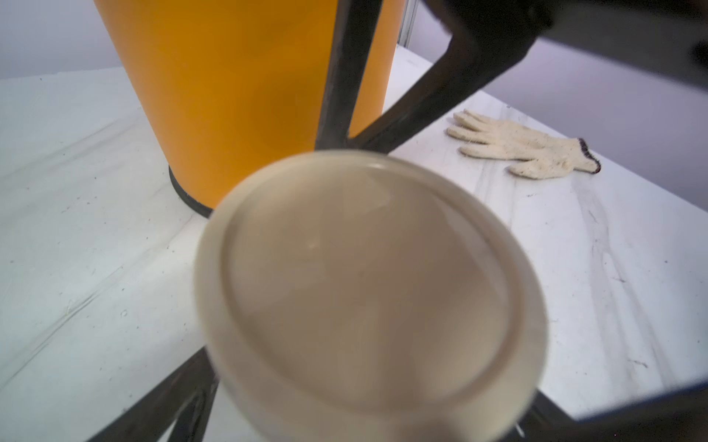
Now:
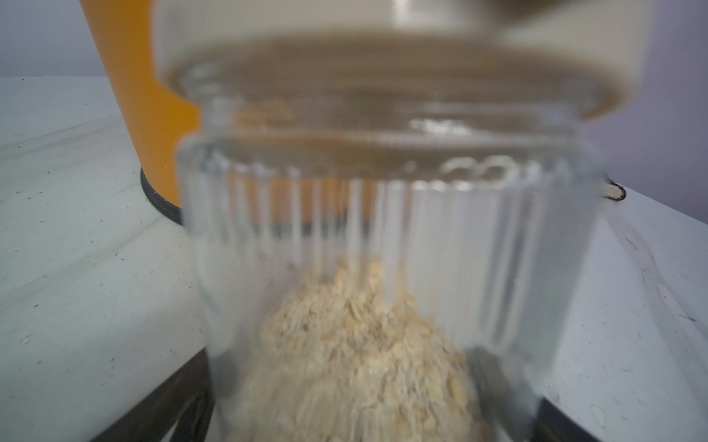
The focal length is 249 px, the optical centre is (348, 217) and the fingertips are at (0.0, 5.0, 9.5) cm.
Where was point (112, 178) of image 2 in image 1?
[147, 179]
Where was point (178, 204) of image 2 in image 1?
[207, 204]
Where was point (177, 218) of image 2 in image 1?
[207, 215]
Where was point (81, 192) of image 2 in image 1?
[126, 195]
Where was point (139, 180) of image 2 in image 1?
[169, 180]
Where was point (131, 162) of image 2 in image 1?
[159, 162]
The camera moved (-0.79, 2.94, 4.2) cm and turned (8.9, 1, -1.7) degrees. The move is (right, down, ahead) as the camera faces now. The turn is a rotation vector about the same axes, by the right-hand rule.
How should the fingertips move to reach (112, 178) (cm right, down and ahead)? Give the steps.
Same point in image 1: (147, 179)
Lens distortion: small
With the camera's turn undone = (147, 179) rotated by (-8.9, -1, 1.7) degrees = (143, 212)
Disparity in y = 212 - 178 = 34 px
Pixels from centre = 212 - 217 = -5 px
Depth = (focal length * move down - pixels from centre * move ahead) / disparity = (249 * 2.94 - (-5) * 4.2) / 34 = (732.06 - (-21)) / 34 = 753.06 / 34 = 22.1 cm
Right of the camera: about -21.0 cm
Down from the camera: about -3.3 cm
Offset = (right, down, depth) - fingertips = (-21.0, -3.3, 22.1) - (0.0, 5.0, 9.5) = (-21.0, -8.3, 12.6) cm
Between the fingers? no
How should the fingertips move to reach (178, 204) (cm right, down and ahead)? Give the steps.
Same point in image 1: (207, 204)
Lens distortion: small
With the camera's turn undone = (207, 204) rotated by (-8.9, -1, 1.7) degrees = (201, 239)
Disparity in y = 239 - 204 = 35 px
Pixels from centre = 239 - 217 = 22 px
Depth = (focal length * move down - pixels from centre * move ahead) / disparity = (249 * 2.94 - 22 * 4.2) / 35 = (732.06 - 92.4) / 35 = 639.66 / 35 = 18.3 cm
Right of the camera = (x - centre x) * depth / focal length = (178 - 348) * 18.3 / 249 = -12.5 cm
Down from the camera = (y - centre y) * depth / focal length = (204 - 217) * 18.3 / 249 = -1.0 cm
Offset = (right, down, depth) - fingertips = (-12.5, -1.0, 18.3) - (0.0, 5.0, 9.5) = (-12.5, -6.0, 8.8) cm
Between the fingers? no
